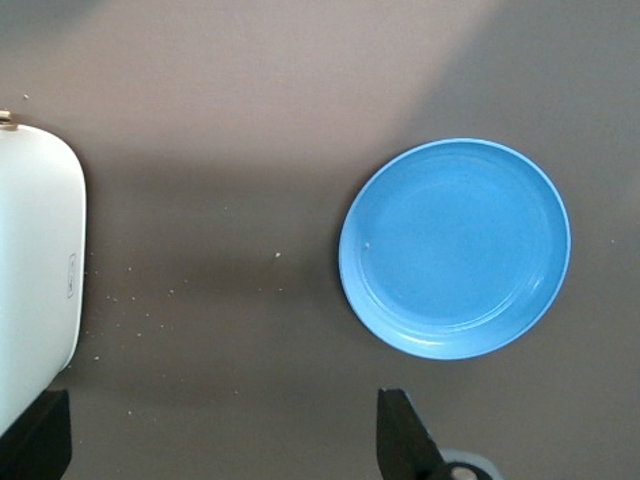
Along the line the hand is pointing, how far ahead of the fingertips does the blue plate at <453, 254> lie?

It's 12.1 inches.

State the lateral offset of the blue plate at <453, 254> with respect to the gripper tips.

7.3 inches right, more or less.

